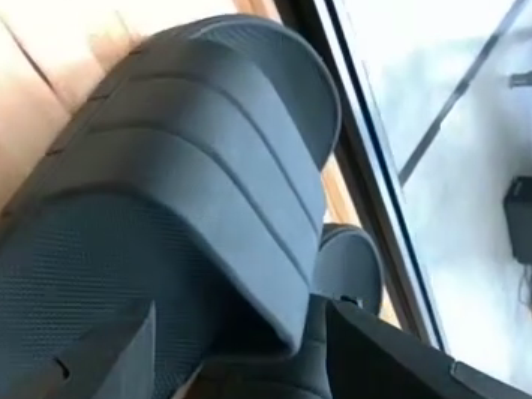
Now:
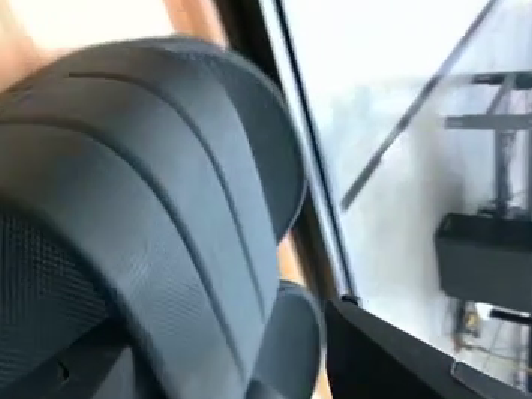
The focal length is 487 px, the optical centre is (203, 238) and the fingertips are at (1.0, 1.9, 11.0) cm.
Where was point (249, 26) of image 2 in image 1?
[301, 9]
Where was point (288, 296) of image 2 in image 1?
[350, 237]
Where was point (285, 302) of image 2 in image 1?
[348, 242]
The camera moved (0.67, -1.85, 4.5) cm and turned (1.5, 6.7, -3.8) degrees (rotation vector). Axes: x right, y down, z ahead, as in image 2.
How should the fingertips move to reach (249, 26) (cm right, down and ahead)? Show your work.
Match in image 1: (301, 9)
Lens distortion: small
With the camera's turn undone = (301, 9) rotated by (-1.5, -6.7, 3.8) degrees = (256, 33)
Disparity in x = 256 − 249 = 7 px, too small to triangulate
Depth ≈ 17.4 cm
Right of the camera = (x − centre x) × depth ÷ focal length = (249 − 203) × 17.4 ÷ 487 = 1.6 cm
Down from the camera = (y − centre y) × depth ÷ focal length = (26 − 238) × 17.4 ÷ 487 = -7.6 cm
Offset = (right, down, depth) − fingertips = (1.6, -7.6, 17.4) − (1.0, 1.9, 11.0) = (0.6, -9.5, 6.4) cm
Between the fingers? no
